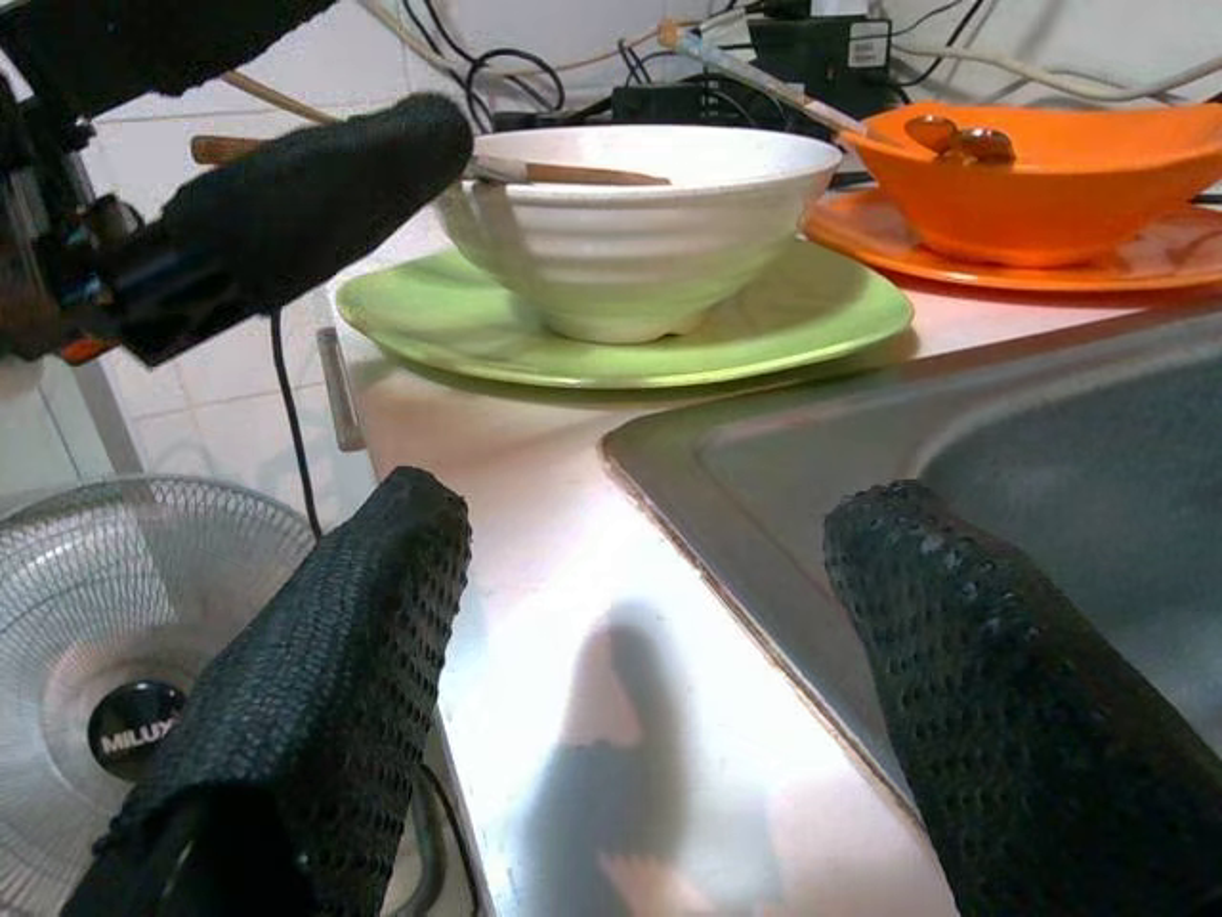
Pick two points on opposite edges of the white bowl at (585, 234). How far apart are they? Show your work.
Real span ≈ 11.8 cm
Edge pixels: (449, 234), (793, 234)
Apparent span = 793 - 449 = 344 px
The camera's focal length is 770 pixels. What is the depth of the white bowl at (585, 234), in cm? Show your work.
Distance from the camera = focal length * real span / apparent span = 770 * 11.8 / 344 = 26.4 cm
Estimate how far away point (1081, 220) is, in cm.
32.9
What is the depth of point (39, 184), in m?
0.152
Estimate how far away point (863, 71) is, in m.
0.684
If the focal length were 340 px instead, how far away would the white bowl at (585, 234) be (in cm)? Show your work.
Distance from the camera = focal length * real span / apparent span = 340 * 11.8 / 344 = 11.7 cm
